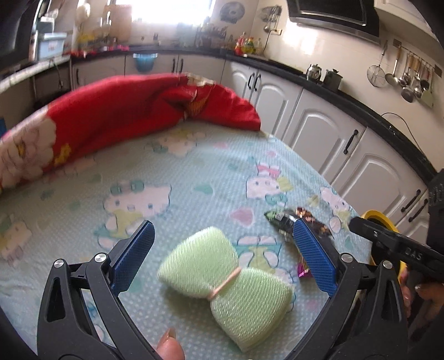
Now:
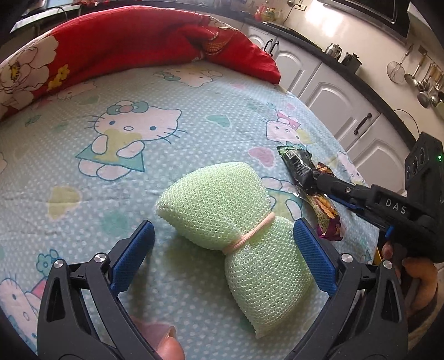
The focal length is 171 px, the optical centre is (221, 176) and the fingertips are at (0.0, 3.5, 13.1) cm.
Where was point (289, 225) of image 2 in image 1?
[253, 274]
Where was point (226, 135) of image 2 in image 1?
[210, 203]
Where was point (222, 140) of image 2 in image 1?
[207, 209]
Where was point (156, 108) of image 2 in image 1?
[151, 185]
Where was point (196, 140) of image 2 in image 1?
[185, 213]
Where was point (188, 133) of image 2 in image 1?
[178, 207]
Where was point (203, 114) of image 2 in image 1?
[190, 186]
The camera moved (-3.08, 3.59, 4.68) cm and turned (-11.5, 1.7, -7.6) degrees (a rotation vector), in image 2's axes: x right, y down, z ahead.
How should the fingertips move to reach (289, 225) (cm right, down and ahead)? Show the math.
Match in image 1: (253, 274)
Lens distortion: large, but it has little effect on this depth
With the camera's turn undone = (253, 274) rotated by (11.5, -1.7, 7.6) degrees = (235, 235)
Shift in x = 235 - 289 = -54 px
Pixels from centre = 235 - 221 = 14 px
Depth = (focal length * move right - pixels from centre * move ahead) / shift = (171 * (-3.08) - 14 * 4.68) / (-54) = (-526.68 - 65.52) / (-54) = -592.2 / (-54) = 11.0 cm
Right of the camera ≈ 4.8 cm
Down from the camera ≈ 3.4 cm
From the fingertips = (right, down, depth) - fingertips = (4.8, 3.4, 11.0) - (0.0, 3.5, 13.1) = (4.8, -0.1, -2.1) cm
Is that point where the fingertips would close? maybe
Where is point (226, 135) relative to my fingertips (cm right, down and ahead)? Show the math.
Match in image 1: (210, 203)
Lens distortion: small
With the camera's turn undone = (210, 203) rotated by (11.5, -1.7, 7.6) degrees = (204, 167)
Shift in y = 167 - 135 = 32 px
Pixels from centre = 167 - 176 = -9 px
Depth = (focal length * move down - pixels from centre * move ahead) / shift = (171 * 3.59 - (-9) * 4.68) / 32 = (613.89 - (-42.12)) / 32 = 656.01 / 32 = 20.5 cm
Right of the camera ≈ 0.6 cm
Down from the camera ≈ -5.1 cm
From the fingertips = (right, down, depth) - fingertips = (0.6, -5.1, 20.5) - (0.0, 3.5, 13.1) = (0.6, -8.6, 7.4) cm
Is that point where the fingertips would close? no
